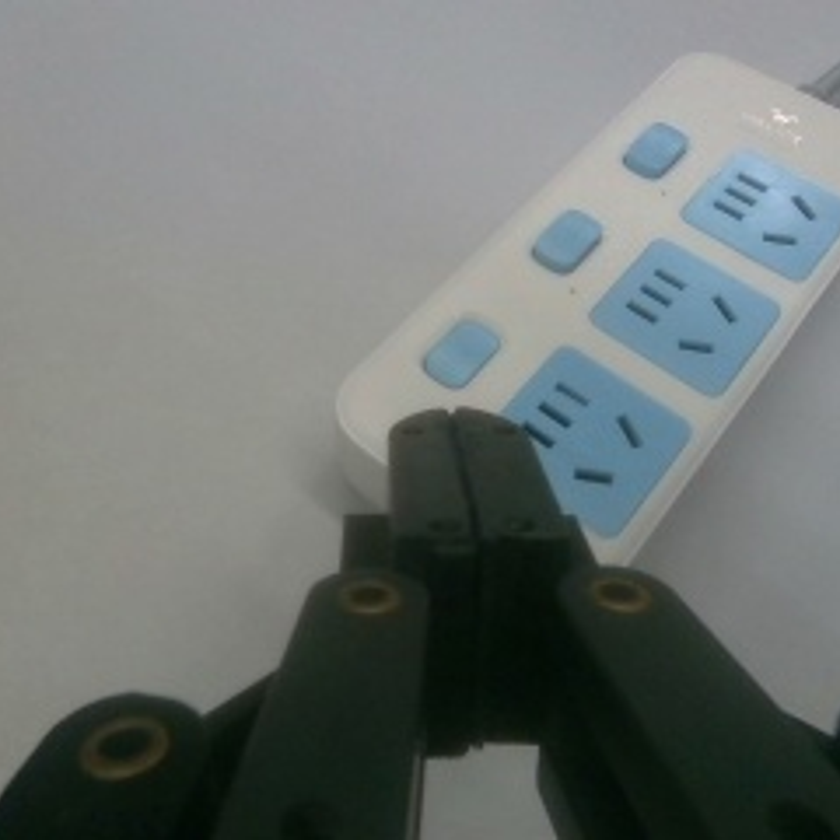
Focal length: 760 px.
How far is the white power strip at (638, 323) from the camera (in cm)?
17.8
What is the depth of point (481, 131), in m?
0.248
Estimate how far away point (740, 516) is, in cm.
18.4
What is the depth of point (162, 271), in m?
0.219
